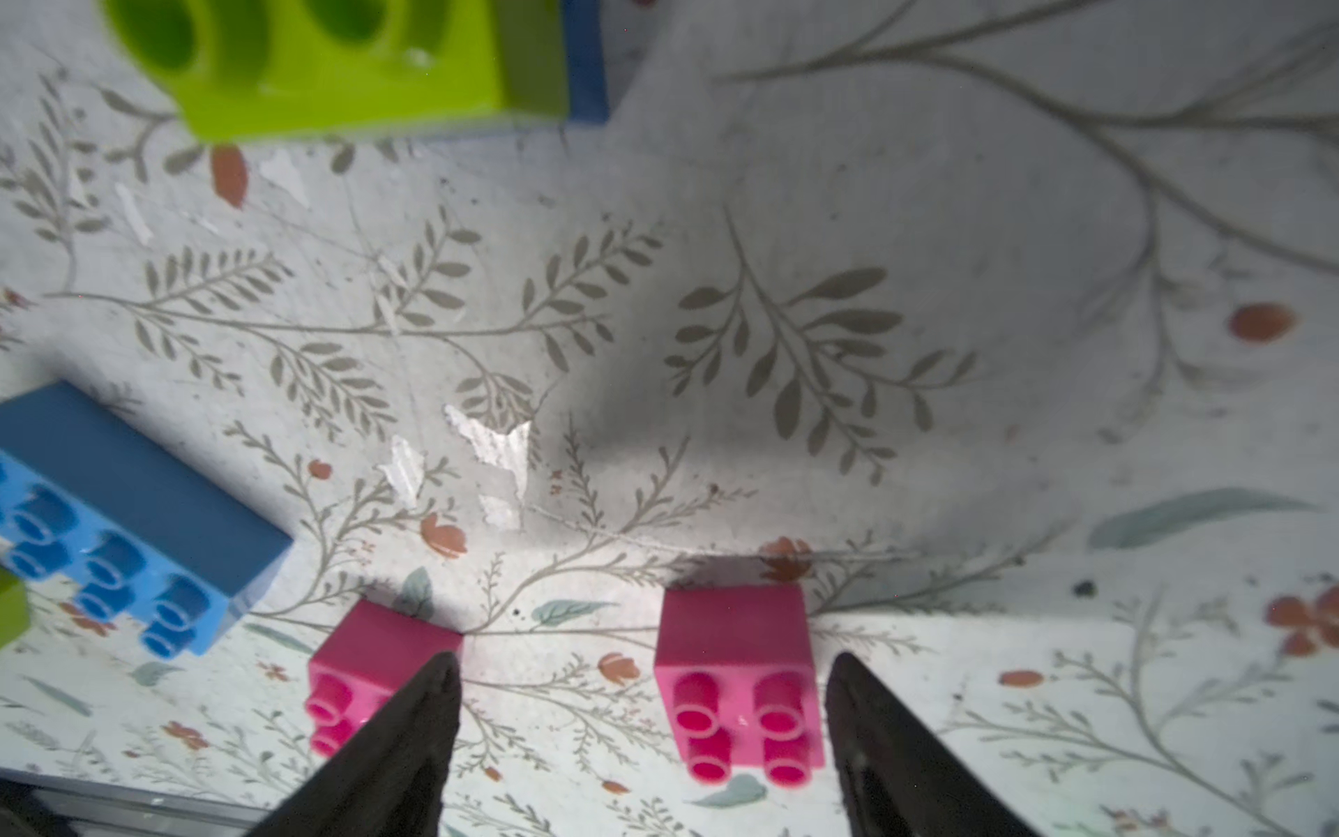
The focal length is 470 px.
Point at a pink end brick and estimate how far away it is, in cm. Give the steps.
Position in the image: (736, 681)
Edge pixels: (661, 693), (815, 683)
Size in the image = sqrt((815 - 661)**2 + (693 - 683)**2) = 154 px
Real size ~ 3.1 cm
Distance from the camera = focal length * real size / size in the image = 470 * 3.1 / 154 = 9.5 cm
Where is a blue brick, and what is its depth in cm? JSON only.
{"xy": [114, 515], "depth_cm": 10.5}
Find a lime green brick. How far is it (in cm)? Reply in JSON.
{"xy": [267, 68], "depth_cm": 4.0}
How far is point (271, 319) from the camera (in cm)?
9.6
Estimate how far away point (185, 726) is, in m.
0.186
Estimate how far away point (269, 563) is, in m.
0.120
